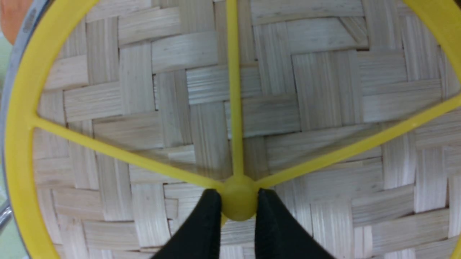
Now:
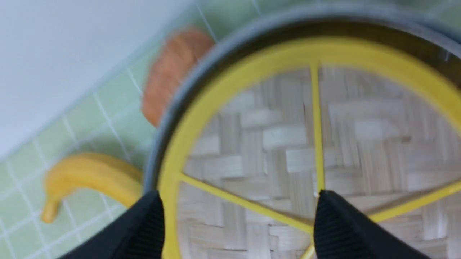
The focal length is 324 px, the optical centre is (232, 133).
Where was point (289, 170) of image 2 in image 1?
[192, 103]
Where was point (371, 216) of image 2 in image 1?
[308, 163]
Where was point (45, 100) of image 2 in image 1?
out of view
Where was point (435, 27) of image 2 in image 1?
out of view
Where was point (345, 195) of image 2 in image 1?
[275, 136]
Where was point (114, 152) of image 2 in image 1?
out of view
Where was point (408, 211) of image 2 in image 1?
[363, 152]
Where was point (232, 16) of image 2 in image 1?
out of view
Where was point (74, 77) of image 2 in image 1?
out of view
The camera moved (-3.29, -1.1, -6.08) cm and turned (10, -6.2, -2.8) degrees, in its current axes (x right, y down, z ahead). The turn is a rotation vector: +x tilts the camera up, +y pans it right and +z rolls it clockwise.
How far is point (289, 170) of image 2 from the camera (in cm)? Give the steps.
Match in image 1: (192, 103)
Lens distortion: small
Corrected for the turn = (192, 103) rotated by (-10, 6.2, 2.8) degrees = (227, 159)
Parallax in x = 227 - 289 = -62 px
Pixels from centre = 227 - 232 = -5 px
Depth = (focal length * move right - pixels from centre * move ahead) / parallax = (324 * (-3.29) - (-5) * (-6.08)) / (-62) = (-1065.96 - 30.4) / (-62) = -1096.36 / (-62) = 17.7 cm
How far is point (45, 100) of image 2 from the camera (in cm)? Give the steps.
Match in image 1: out of view, so can't triangulate
Estimated depth: about 32.0 cm
